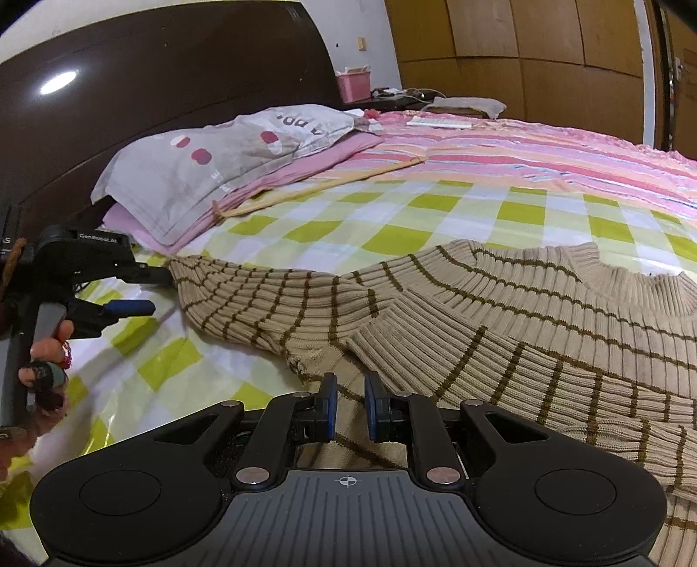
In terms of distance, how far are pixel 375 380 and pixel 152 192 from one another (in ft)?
1.654

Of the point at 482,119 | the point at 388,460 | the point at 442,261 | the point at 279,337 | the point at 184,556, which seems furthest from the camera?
the point at 482,119

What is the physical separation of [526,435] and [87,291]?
1.948ft

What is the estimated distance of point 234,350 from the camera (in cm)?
24.7

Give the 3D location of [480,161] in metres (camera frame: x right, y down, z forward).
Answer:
(0.257, -0.275, 0.558)

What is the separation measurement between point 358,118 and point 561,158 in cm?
52.1

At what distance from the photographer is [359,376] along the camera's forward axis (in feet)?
0.620

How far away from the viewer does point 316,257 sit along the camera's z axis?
32.6cm

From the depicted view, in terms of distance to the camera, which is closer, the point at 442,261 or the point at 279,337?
the point at 279,337

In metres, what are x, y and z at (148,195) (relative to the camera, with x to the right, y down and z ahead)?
(-0.326, -0.174, 0.437)

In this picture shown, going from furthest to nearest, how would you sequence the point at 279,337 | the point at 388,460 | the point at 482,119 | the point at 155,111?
the point at 482,119, the point at 155,111, the point at 279,337, the point at 388,460

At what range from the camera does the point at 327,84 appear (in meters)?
1.172

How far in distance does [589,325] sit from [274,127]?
0.699 m

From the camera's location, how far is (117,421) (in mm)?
207

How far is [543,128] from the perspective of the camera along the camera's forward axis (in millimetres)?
796

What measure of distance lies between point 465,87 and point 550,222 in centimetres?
198.2

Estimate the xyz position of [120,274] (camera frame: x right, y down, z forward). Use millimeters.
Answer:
(-204, -24, 238)

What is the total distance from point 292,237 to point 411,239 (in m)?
0.142

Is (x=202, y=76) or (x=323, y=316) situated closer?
(x=323, y=316)

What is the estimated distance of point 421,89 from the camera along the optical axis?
144.0cm

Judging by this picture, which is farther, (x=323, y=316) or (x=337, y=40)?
(x=337, y=40)

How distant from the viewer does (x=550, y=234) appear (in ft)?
0.951

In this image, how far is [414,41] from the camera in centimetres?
164.1
